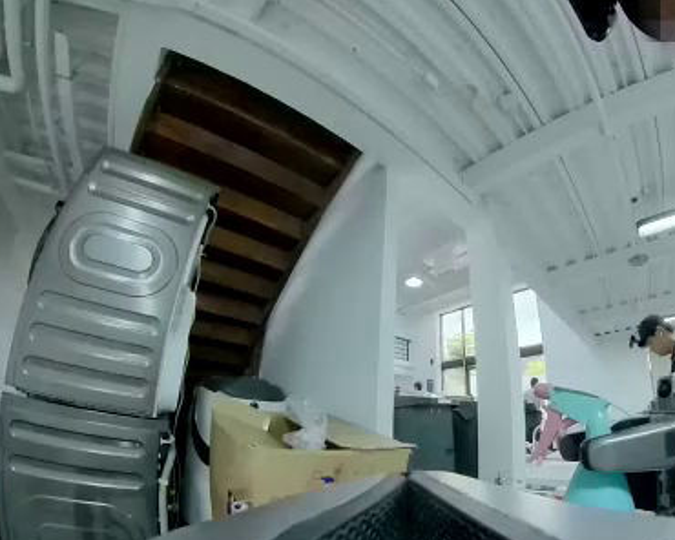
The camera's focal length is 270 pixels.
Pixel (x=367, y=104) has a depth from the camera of 142.3 centimetres.
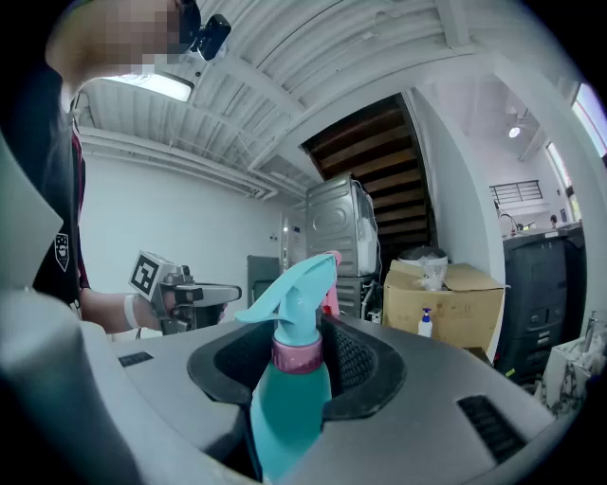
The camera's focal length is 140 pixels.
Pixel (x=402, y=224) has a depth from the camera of 205.8 centimetres.
